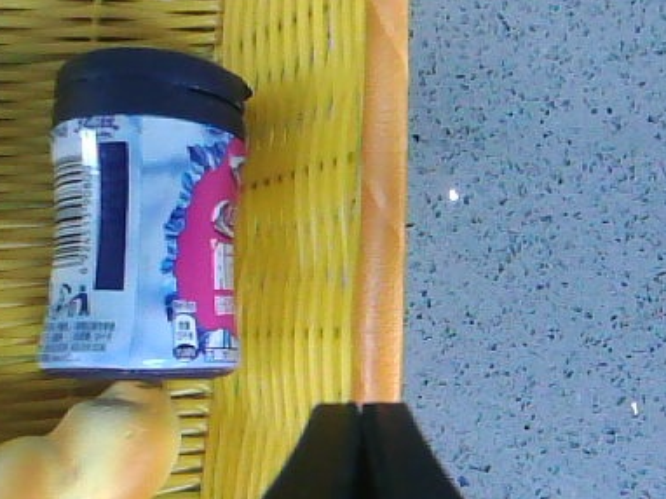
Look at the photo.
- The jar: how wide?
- around 43 millimetres
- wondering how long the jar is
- around 79 millimetres
